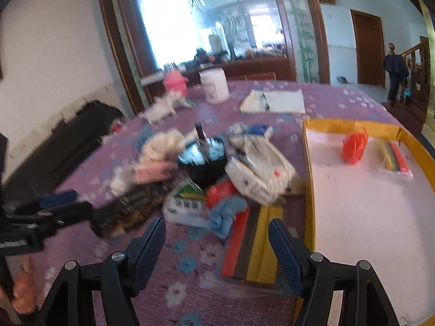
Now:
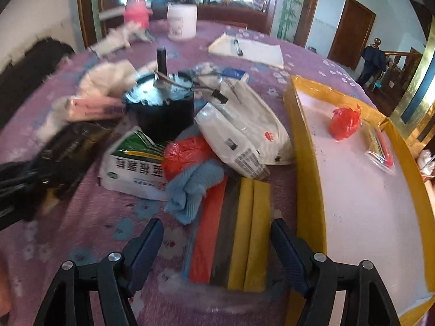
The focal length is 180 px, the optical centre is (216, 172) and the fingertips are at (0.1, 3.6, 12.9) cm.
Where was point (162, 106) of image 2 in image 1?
[205, 165]
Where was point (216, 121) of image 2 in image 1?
[236, 168]
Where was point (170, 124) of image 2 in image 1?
[211, 175]
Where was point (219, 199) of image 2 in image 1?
[244, 221]
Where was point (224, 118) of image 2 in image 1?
[243, 166]
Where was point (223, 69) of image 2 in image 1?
[250, 127]
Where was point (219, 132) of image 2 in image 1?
[238, 175]
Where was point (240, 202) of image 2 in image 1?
[258, 222]
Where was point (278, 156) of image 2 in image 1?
[288, 188]
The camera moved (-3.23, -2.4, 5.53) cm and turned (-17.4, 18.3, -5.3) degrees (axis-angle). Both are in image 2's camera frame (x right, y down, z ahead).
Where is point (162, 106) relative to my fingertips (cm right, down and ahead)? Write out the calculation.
Same point in image 1: (205, 165)
Lens distortion: too large to triangulate
Depth ≈ 12.5 cm
Right of the camera ≈ -4.1 cm
Down from the camera ≈ -5.0 cm
Offset = (right, down, depth) − fingertips = (-4.1, -5.0, 12.5) − (0.1, 3.6, 12.9) = (-4.2, -8.6, -0.4) cm
Between the fingers? no
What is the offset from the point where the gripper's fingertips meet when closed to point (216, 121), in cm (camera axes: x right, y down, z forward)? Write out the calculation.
Same point in image 1: (236, 168)
Lens distortion: small
Corrected for the turn = (236, 168) rotated by (17.4, -18.3, 5.3) degrees = (180, 109)
Shift in x = 180 − 216 = -36 px
Pixels from centre = 180 − 216 = -36 px
Depth = (focal length × move right − pixels from centre × move ahead) / shift = (180 × (-3.23) − (-36) × 5.53) / (-36) = (-581.4 − (-199.08)) / (-36) = -382.32 / (-36) = 10.6 cm
Right of the camera = (x − centre x) × depth / focal length = (216 − 216) × 10.6 / 180 = 0.0 cm
Down from the camera = (y − centre y) × depth / focal length = (121 − 172) × 10.6 / 180 = -3.0 cm
Offset = (right, down, depth) − fingertips = (0.0, -3.0, 10.6) − (0.1, 3.6, 12.9) = (-0.1, -6.6, -2.3) cm
Between the fingers? no
